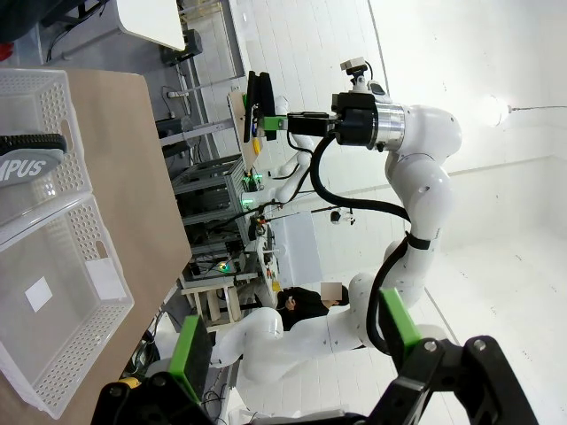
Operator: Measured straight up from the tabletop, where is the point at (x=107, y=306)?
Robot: 2.4 cm.
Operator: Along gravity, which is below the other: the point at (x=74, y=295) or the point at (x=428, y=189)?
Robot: The point at (x=74, y=295).
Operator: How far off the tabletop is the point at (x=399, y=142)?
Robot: 58.2 cm.
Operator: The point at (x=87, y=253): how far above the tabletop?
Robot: 2.0 cm.
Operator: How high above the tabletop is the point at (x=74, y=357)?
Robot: 3.5 cm.
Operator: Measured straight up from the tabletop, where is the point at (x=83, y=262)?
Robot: 0.0 cm.
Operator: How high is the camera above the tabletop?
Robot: 41.7 cm.
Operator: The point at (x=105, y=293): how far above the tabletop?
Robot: 2.1 cm.
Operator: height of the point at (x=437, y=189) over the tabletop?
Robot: 62.1 cm.
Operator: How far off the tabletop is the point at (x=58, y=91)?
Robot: 5.8 cm.
